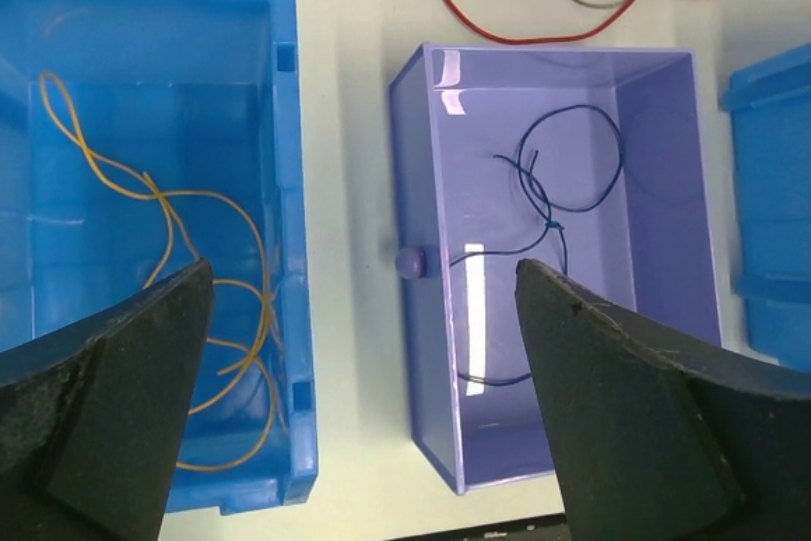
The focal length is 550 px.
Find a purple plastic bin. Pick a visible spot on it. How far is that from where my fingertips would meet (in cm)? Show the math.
Where the fingertips would meet: at (361, 274), depth ≈ 14.9 cm
Purple plastic bin: at (464, 101), depth ≈ 35.5 cm
Ahead = object depth - fingertip depth = 35.5 - 14.9 = 20.6 cm
Right of the fingertips ≈ 6.4 cm
Down from the fingertips ≈ -8.8 cm
Distance = √(ahead² + right² + down²) = √(20.6² + 6.4² + (-8.8)²) = 23.3 cm
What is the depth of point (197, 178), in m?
0.32
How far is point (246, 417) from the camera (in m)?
0.31
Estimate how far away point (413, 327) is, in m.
0.33
